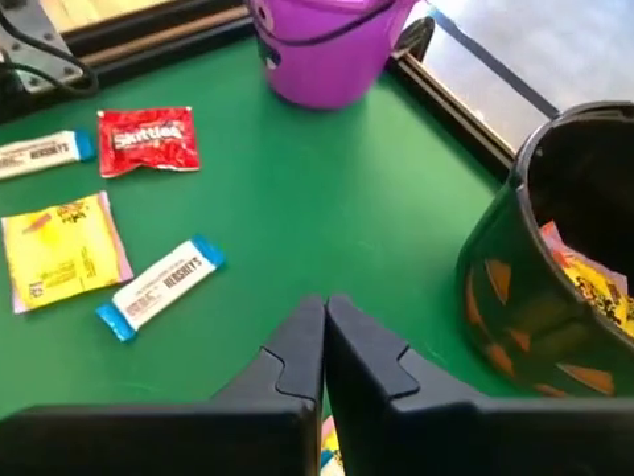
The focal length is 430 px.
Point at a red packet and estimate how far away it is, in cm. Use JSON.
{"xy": [148, 138], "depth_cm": 37.5}
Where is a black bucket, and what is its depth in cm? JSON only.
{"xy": [605, 173], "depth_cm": 29.9}
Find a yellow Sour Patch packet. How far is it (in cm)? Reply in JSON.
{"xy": [65, 257], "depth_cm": 31.5}
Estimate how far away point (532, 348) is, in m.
0.241
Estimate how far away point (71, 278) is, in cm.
31.0
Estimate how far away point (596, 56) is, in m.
1.928
